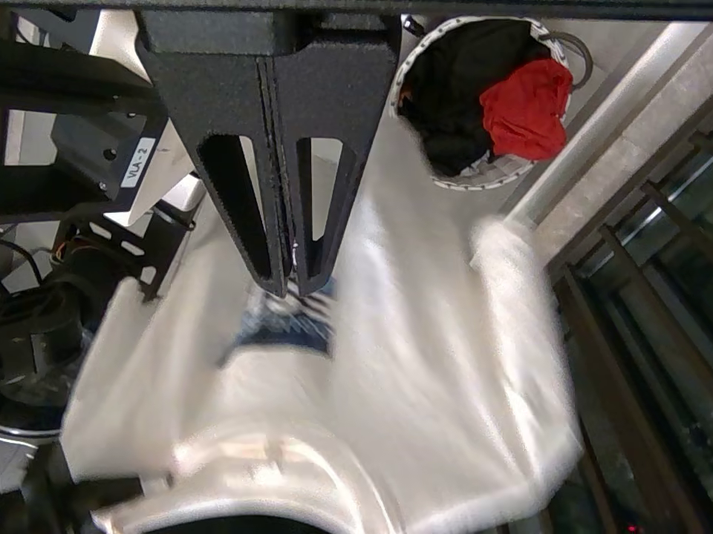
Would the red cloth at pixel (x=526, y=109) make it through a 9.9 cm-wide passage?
nope
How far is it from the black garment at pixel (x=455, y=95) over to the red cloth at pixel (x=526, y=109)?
roughly 14.6 cm
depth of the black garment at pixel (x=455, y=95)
roughly 100.4 cm
